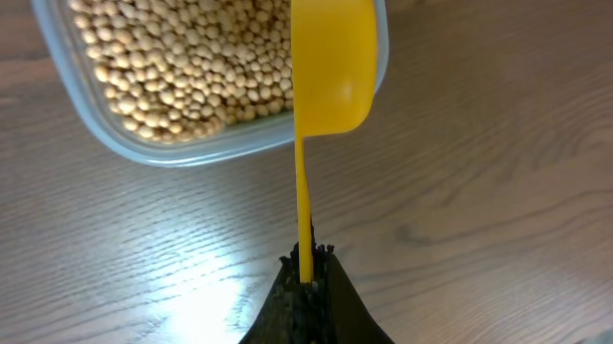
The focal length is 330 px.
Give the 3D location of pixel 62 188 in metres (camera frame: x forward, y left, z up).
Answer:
(0.212, 0.162, -0.011)

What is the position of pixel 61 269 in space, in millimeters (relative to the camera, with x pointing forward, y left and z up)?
(224, 171, -68)

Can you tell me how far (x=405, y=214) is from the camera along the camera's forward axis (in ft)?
0.988

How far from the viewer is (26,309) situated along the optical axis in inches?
8.78

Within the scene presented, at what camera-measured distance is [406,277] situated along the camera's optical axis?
1.049ft

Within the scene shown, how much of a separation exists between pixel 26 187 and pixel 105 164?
0.049m

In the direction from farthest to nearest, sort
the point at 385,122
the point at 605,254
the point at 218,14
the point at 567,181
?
the point at 605,254, the point at 567,181, the point at 385,122, the point at 218,14

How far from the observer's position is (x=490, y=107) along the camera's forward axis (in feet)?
0.990

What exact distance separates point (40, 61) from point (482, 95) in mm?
337

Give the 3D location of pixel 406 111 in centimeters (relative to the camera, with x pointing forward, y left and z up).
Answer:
(27.6, -8.5, 5.1)

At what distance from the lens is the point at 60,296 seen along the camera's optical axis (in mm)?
228

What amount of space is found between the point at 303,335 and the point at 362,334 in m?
0.019

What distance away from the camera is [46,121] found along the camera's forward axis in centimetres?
20.1

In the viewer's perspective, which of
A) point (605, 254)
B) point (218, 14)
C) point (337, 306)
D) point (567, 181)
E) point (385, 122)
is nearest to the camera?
point (337, 306)

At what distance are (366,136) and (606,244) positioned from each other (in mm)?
366

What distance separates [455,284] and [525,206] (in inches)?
4.37

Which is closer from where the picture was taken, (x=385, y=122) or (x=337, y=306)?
(x=337, y=306)

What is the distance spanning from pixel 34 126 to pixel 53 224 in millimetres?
66

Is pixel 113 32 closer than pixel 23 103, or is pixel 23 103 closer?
pixel 113 32

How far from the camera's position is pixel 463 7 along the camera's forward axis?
26.9cm

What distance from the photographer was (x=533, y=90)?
1.025 ft

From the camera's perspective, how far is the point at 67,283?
0.227m

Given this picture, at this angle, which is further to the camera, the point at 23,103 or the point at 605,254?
the point at 605,254
